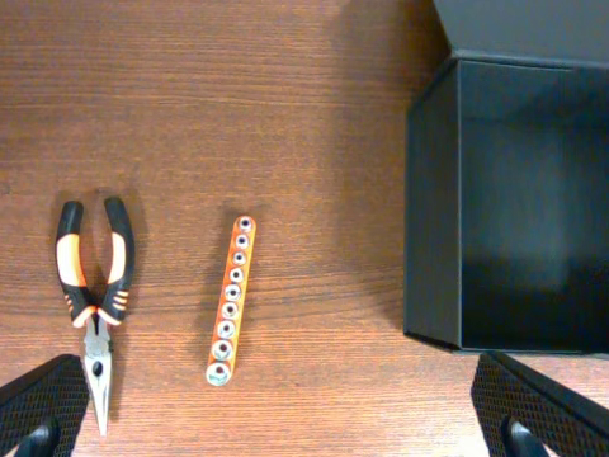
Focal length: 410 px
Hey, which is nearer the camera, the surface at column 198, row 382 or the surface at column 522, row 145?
The surface at column 198, row 382 sits closer.
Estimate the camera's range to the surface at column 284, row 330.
Looks like 308mm.
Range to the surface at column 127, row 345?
Close to 295mm.
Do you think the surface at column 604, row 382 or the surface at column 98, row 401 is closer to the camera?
The surface at column 98, row 401 sits closer.
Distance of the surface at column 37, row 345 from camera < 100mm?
no
